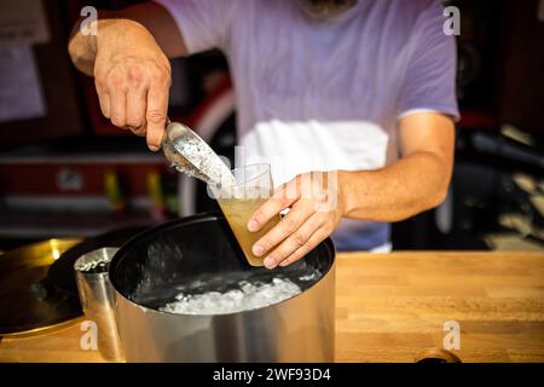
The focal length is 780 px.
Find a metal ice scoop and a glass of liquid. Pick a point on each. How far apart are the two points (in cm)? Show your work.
Metal ice scoop: at (194, 155), depth: about 90.8 cm
Glass of liquid: at (247, 204), depth: about 92.6 cm
Difference across the image: about 8.4 cm
Depth difference = 92.6 - 90.8 = 1.8 cm
Distance = sqrt(difference across the image^2 + depth difference^2) = sqrt(8.4^2 + 1.8^2) = 8.6 cm
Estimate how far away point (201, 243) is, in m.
1.07
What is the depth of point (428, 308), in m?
1.12
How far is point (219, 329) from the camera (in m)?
0.79
